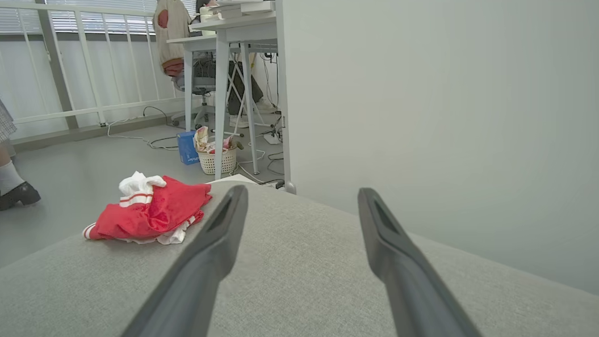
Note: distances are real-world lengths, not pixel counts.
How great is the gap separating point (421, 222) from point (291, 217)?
337 millimetres

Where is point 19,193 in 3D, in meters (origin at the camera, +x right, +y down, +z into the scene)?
(-1.459, 0.129, 1.354)

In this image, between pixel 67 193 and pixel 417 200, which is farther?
pixel 67 193

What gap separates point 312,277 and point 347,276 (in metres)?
0.04

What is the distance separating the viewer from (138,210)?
38.0 cm

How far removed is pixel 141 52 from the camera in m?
2.65

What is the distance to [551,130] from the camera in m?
0.44

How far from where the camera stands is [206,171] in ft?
5.37

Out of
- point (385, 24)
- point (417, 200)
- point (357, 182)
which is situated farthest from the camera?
point (357, 182)

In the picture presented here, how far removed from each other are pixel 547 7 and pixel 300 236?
49.5 cm

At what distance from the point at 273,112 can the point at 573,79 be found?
8.852ft

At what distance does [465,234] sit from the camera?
579mm

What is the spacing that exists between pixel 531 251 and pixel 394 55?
17.73 inches

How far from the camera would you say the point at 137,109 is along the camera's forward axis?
8.998 ft

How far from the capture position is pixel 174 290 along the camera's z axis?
67 millimetres

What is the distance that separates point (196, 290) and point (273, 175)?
5.150ft

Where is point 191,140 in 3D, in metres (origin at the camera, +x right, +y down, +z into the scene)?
(-0.700, -0.181, 1.769)

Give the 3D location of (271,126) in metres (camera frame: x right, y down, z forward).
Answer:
(-0.278, -0.416, 2.731)

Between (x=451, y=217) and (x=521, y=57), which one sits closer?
(x=521, y=57)

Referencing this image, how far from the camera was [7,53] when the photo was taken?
6.441 feet

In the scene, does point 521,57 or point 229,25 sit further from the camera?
point 229,25

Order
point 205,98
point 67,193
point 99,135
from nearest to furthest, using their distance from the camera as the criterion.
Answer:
point 67,193 → point 99,135 → point 205,98

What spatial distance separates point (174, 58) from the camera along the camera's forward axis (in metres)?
2.39
